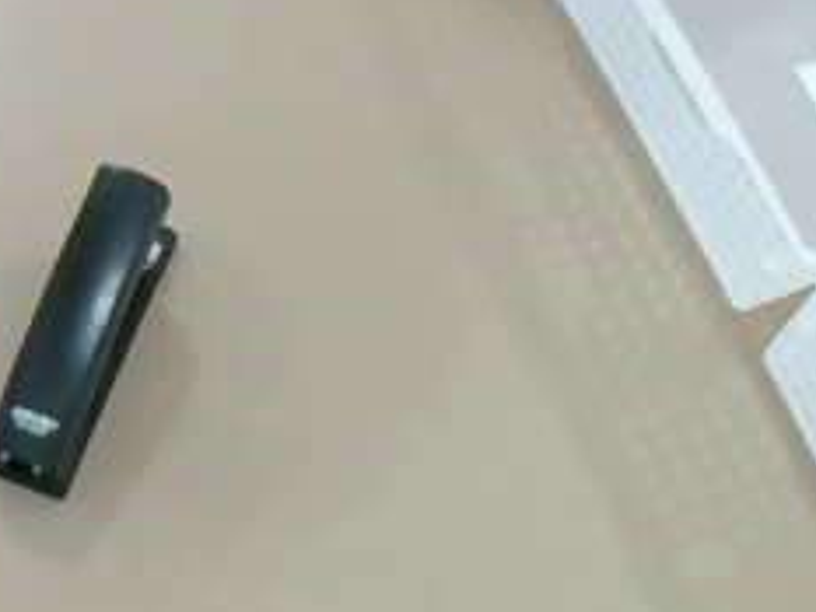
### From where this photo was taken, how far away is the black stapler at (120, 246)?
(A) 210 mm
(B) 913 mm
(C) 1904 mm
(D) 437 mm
D

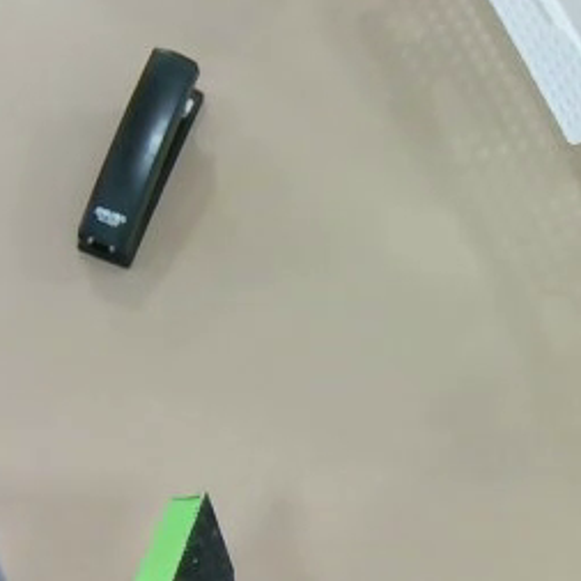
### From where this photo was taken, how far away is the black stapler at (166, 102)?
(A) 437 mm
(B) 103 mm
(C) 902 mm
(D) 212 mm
A

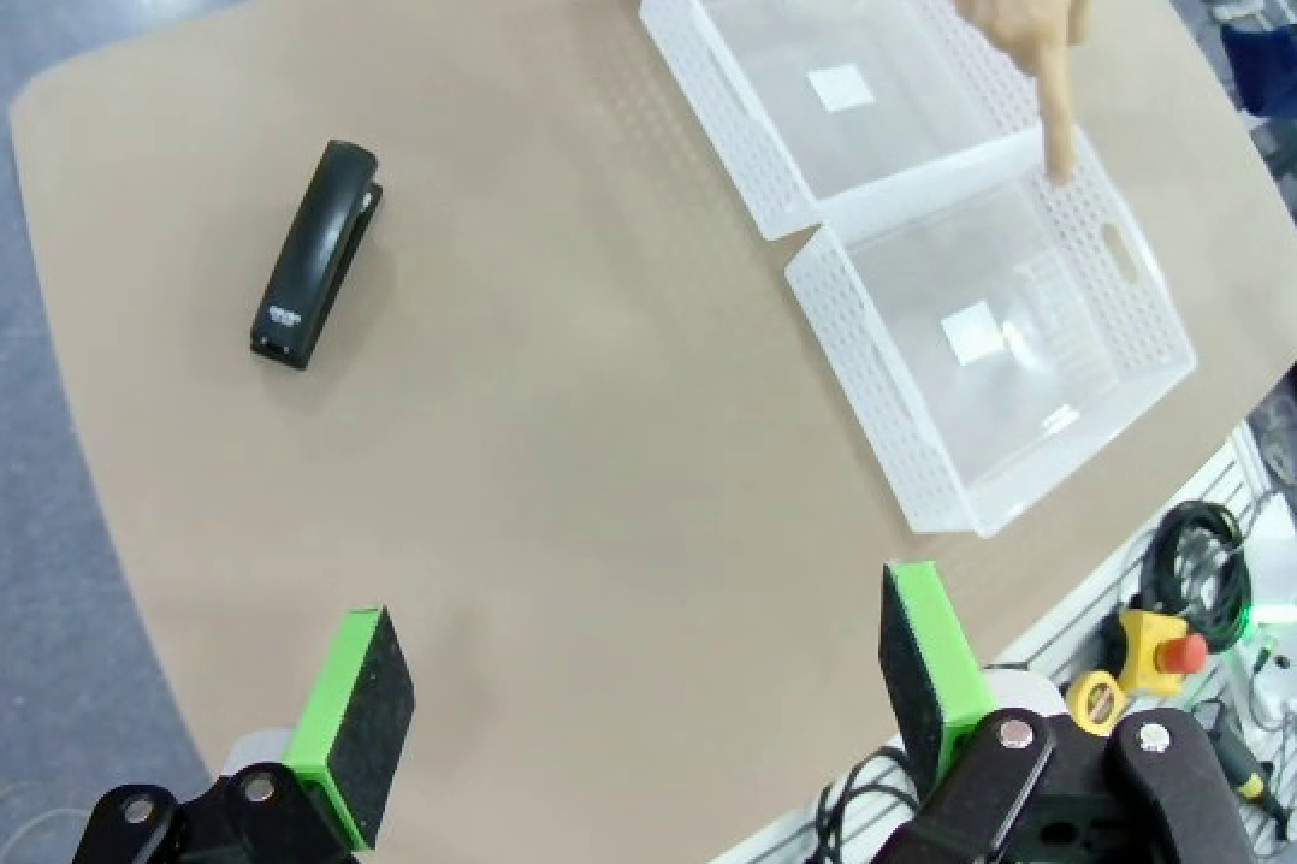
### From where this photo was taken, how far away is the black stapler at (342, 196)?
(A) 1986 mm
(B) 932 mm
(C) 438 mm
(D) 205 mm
C

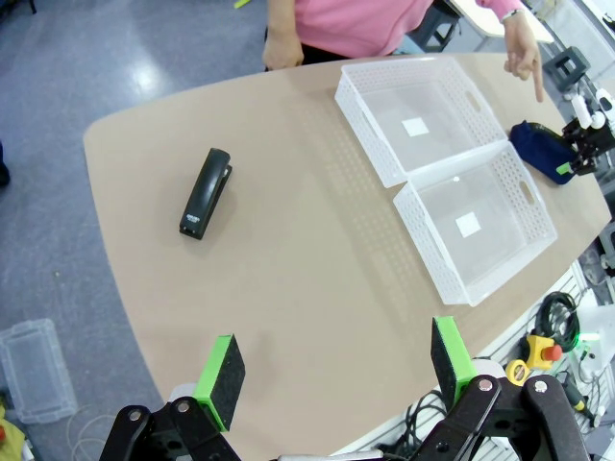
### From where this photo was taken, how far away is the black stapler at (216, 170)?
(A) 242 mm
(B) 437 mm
B

